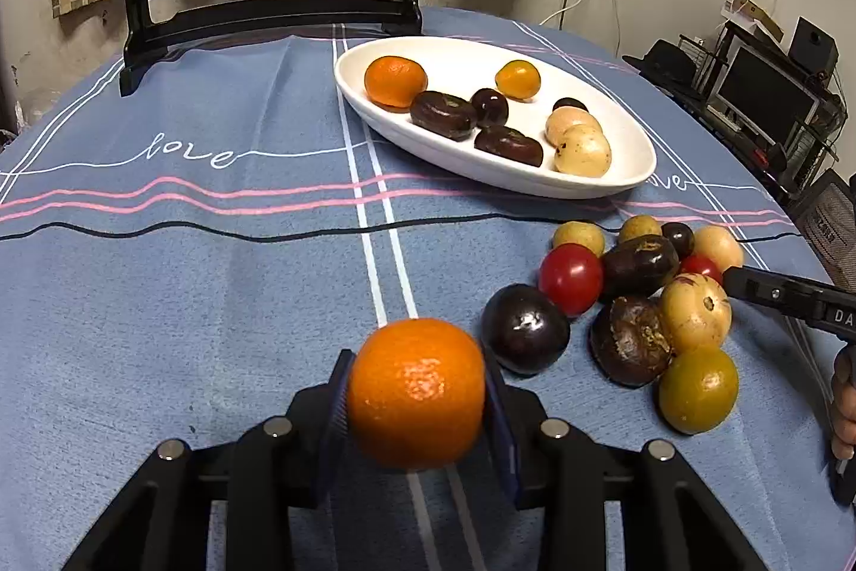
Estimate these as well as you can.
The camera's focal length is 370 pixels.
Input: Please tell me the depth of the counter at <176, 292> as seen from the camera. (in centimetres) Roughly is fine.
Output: 14
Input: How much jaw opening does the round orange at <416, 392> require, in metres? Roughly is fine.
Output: 0.04
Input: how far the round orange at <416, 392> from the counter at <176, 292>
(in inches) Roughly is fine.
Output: 5
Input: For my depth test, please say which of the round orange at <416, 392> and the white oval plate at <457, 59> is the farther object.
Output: white oval plate
